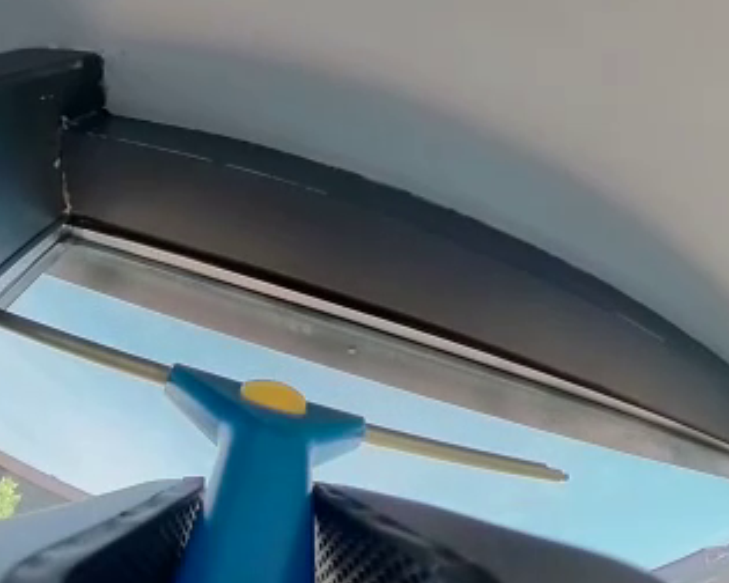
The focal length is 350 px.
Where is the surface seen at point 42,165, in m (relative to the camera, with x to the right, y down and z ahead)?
(-0.191, -0.085, 0.149)

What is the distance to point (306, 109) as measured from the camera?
0.675 ft

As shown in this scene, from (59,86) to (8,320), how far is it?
0.147 m

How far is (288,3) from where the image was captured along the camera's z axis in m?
0.166

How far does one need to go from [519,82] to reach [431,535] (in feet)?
0.753

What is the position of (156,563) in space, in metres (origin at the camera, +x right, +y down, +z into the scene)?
(-0.045, 0.065, 0.058)

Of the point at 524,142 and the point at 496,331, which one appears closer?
the point at 524,142

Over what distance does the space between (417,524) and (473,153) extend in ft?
0.701

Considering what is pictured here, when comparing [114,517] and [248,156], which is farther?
[248,156]

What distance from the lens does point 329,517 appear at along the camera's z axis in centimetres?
8.3

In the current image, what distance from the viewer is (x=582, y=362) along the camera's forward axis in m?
0.284

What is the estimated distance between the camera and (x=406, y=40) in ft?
0.597

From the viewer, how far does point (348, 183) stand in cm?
22.4

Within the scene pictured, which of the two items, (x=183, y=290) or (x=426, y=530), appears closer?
(x=426, y=530)

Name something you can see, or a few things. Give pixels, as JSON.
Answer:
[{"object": "long thin blade", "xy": [452, 452]}]

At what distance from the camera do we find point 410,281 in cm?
24.1

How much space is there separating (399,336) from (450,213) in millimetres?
94

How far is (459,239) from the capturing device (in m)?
0.234
